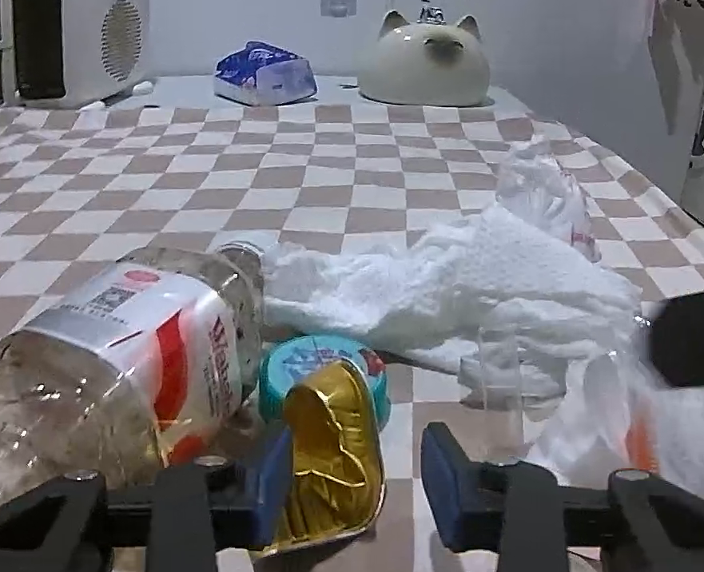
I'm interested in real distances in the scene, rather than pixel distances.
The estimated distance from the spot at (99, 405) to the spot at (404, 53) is 656 mm.
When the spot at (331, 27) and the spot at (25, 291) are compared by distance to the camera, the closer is the spot at (25, 291).
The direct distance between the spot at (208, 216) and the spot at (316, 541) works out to 271 mm.
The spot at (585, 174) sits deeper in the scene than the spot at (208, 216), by 117 mm.
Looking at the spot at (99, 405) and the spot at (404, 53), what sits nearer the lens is the spot at (99, 405).
